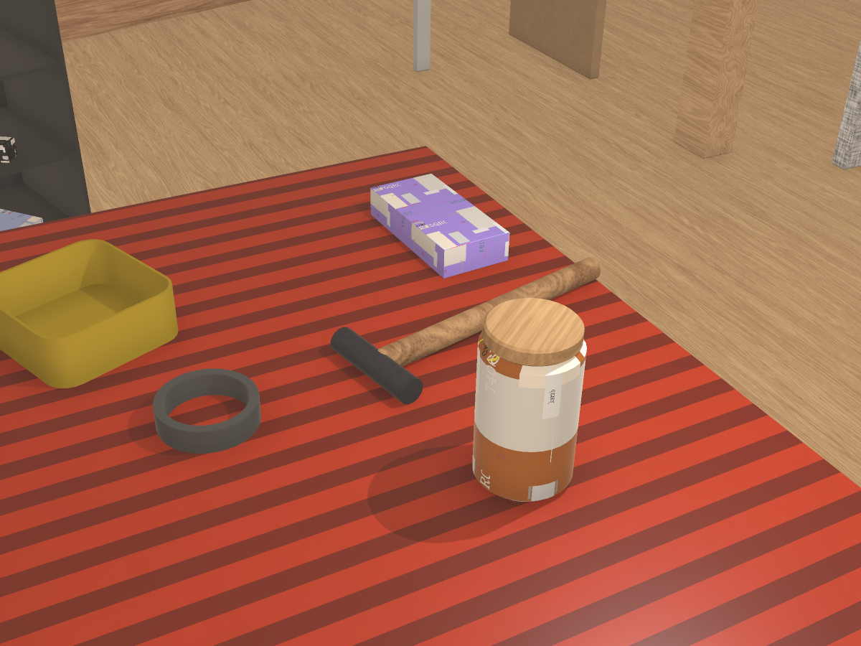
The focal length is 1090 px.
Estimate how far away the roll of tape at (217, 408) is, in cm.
92.5
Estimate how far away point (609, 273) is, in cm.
291.6
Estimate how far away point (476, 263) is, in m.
1.203
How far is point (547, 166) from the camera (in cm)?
348.5
